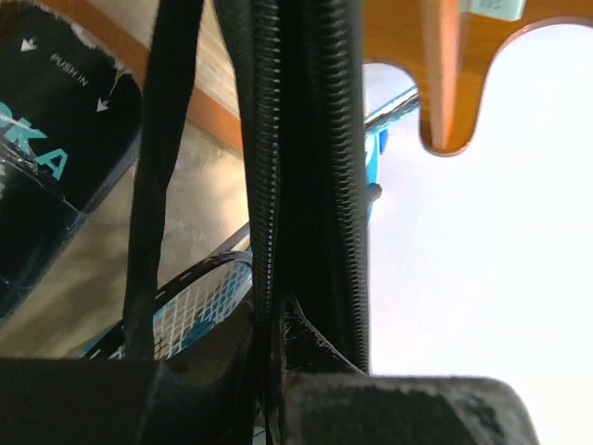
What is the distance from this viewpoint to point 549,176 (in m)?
0.712

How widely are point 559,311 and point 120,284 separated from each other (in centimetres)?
71.4

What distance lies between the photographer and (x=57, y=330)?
0.673 feet

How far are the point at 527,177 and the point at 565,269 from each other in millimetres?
173

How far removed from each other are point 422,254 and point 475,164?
0.655ft

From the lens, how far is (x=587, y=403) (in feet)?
2.097

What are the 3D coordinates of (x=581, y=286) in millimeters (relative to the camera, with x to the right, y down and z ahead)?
(482, 109, 667)

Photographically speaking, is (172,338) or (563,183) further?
(563,183)

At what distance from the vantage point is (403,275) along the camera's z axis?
0.774 m

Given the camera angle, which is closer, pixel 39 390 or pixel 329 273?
pixel 39 390

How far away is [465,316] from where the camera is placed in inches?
28.49

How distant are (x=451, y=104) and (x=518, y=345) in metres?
0.587

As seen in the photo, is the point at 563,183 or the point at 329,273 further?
the point at 563,183

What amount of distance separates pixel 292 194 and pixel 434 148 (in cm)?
23.7

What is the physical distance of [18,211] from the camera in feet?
0.371

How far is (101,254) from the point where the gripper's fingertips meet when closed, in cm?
12.6

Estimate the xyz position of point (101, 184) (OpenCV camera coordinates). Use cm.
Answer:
(-6.8, -1.3, 13.8)

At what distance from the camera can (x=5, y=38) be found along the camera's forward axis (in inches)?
4.68

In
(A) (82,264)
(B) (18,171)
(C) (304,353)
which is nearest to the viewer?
(C) (304,353)

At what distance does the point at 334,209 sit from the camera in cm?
9.8

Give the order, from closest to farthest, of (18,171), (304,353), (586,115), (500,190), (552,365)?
(304,353)
(18,171)
(586,115)
(552,365)
(500,190)

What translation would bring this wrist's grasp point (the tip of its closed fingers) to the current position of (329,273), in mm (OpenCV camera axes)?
(18, -12, -36)

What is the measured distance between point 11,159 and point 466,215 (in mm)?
756

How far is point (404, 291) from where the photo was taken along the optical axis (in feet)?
2.521

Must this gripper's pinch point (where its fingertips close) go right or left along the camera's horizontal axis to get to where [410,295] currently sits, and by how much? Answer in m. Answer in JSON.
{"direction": "right", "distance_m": 0.226}

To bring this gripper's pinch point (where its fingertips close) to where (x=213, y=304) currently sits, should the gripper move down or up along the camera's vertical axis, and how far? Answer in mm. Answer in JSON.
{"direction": "down", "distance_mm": 42}

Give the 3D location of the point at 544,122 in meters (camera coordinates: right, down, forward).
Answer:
(0.383, -0.154, 0.613)
